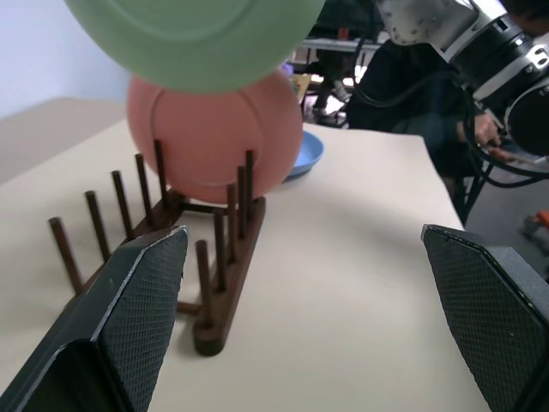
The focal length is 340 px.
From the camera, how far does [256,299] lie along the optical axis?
0.945 feet

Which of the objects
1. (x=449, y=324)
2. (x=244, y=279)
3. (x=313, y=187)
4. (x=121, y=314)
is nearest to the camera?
(x=121, y=314)

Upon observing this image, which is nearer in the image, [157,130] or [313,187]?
[157,130]

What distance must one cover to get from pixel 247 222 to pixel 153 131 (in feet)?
0.43

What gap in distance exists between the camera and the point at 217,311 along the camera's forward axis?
0.26 metres

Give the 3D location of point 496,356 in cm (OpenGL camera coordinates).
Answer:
(4.5, -3.0, -6.9)

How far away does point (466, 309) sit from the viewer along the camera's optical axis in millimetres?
79

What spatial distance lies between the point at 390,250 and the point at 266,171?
15.4 centimetres

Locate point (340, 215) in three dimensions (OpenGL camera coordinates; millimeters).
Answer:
(78, -10, -407)

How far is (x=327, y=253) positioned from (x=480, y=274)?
27.3 cm

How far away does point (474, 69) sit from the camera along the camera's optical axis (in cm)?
30.3

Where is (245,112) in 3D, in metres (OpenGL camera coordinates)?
(-0.028, 0.090, -0.319)

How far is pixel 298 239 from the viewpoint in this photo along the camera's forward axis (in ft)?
1.19

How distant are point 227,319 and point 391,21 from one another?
295 millimetres

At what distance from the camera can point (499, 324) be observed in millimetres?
67

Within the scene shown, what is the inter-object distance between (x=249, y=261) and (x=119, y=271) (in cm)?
26.0

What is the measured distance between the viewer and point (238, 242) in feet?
1.07

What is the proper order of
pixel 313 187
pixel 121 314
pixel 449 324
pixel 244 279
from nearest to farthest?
pixel 121 314
pixel 449 324
pixel 244 279
pixel 313 187

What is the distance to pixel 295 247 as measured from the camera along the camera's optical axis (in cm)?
35.2

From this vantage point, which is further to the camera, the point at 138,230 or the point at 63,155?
the point at 63,155

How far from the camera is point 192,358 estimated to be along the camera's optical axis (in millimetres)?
239

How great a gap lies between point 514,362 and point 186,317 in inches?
9.44

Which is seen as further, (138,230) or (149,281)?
(138,230)
